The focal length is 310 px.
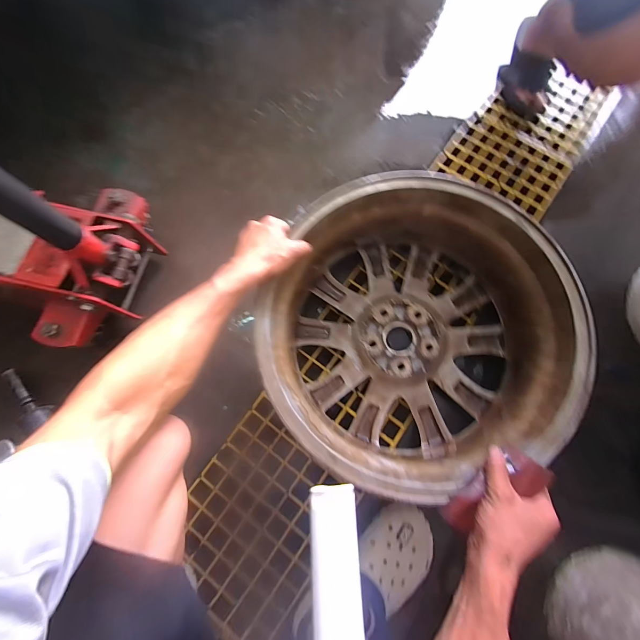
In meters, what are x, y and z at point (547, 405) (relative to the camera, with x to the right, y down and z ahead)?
(0.324, 0.121, 0.423)

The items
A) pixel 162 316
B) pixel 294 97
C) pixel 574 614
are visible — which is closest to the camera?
pixel 162 316

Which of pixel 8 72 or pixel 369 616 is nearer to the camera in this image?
pixel 369 616

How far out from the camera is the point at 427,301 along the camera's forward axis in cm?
61.2

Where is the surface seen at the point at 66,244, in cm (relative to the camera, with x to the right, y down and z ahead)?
(-37.3, -11.3, 47.8)

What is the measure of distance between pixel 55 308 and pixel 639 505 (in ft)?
3.721

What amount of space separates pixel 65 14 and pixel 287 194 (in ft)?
2.285

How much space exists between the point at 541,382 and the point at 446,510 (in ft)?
0.798

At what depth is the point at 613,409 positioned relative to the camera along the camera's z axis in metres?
0.541

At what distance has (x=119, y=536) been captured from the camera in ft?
1.004

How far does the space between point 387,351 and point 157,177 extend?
738 millimetres

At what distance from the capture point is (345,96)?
799mm

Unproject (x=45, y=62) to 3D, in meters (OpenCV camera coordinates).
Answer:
(-0.671, -0.634, 0.792)

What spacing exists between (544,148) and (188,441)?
974 mm

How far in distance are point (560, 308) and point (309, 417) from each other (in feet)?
1.352

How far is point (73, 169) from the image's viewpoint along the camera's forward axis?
0.778m

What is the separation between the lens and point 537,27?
0.669m

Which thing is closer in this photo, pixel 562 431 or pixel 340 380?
pixel 562 431

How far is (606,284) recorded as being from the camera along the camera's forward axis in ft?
2.137

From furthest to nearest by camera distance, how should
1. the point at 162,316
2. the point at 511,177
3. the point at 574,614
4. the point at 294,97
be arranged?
the point at 294,97, the point at 511,177, the point at 574,614, the point at 162,316

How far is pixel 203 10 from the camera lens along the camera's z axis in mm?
898

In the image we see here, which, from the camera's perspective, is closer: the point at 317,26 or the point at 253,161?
the point at 253,161

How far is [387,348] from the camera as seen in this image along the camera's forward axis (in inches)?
23.24
